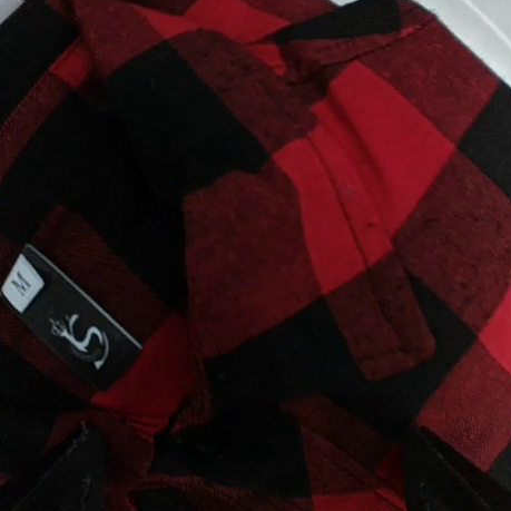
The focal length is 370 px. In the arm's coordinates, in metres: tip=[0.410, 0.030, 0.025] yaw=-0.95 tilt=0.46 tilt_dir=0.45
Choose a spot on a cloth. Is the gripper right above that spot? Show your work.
Cloth: pixel (333, 225)
Going straight down, the gripper lands at: (253, 452)
Error right in the picture: about 0.017 m
Error up in the picture: about 0.060 m
Picture right, in the arm's axes = (cos(yaw), sin(yaw)) = (cos(-0.95), sin(-0.95)) = (0.582, -0.813)
Picture up, in the arm's axes = (-sin(yaw), cos(yaw)) = (0.813, 0.582)
Move = error right * picture right + error up * picture up = 0.017 * (0.582, -0.813) + 0.060 * (0.813, 0.582) = (0.059, 0.021) m
Target = tip + move = (0.410, 0.030) + (0.059, 0.021) = (0.469, 0.051) m
Distance to move = sqrt(0.059^2 + 0.021^2) = 0.063 m
Lined up (within 0.02 m)? 0.063 >= 0.02, so no
